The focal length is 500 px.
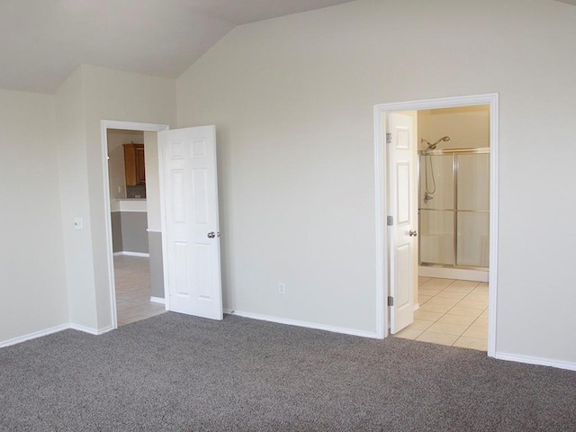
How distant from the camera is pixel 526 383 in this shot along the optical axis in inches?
136

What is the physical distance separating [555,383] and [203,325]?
311 centimetres

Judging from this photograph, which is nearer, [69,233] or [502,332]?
[502,332]

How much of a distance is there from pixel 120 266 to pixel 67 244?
3.44m

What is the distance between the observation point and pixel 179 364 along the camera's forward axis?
3.98 meters

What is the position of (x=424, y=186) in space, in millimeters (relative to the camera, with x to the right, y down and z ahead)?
(2014, -432, 7324)

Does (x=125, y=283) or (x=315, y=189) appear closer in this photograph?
(x=315, y=189)

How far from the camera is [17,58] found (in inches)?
162

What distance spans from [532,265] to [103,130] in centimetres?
394

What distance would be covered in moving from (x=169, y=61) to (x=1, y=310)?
9.42 ft

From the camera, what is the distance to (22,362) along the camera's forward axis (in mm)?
4129

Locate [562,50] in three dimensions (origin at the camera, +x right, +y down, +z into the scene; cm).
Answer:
(195, -117, 353)

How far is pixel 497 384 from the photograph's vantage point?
3.45 meters

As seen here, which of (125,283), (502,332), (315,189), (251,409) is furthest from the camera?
(125,283)

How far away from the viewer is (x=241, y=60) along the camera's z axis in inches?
198

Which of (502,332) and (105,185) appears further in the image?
(105,185)

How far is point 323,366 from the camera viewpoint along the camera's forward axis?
12.6 ft

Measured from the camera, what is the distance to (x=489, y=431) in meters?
2.86

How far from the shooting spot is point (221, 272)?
5.38 m

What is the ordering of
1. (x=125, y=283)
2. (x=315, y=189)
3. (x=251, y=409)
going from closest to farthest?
(x=251, y=409)
(x=315, y=189)
(x=125, y=283)

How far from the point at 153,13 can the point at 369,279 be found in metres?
2.98

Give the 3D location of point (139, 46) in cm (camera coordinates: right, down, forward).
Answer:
(-138, -158, 463)

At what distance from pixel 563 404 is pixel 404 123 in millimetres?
2611
